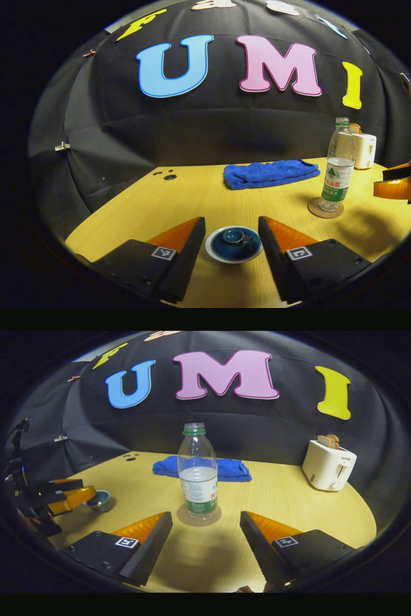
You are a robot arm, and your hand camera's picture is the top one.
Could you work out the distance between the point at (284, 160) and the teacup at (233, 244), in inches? 21.3 in
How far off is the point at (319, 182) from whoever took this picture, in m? 0.318 m
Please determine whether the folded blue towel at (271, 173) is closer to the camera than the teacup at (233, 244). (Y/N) N
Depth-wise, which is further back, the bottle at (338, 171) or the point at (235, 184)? the point at (235, 184)
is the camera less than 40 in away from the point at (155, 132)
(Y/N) Y
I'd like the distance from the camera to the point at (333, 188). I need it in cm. 17.1 cm
